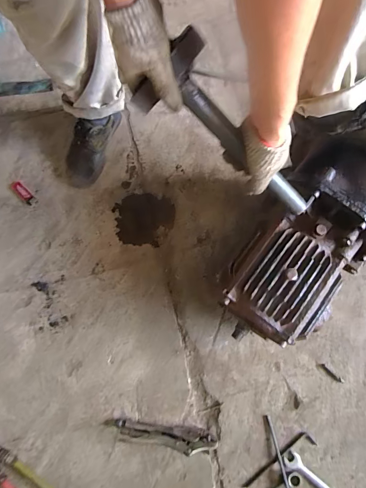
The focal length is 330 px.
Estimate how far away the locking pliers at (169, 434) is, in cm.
71.8
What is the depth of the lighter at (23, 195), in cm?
87.9
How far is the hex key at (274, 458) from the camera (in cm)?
72.7
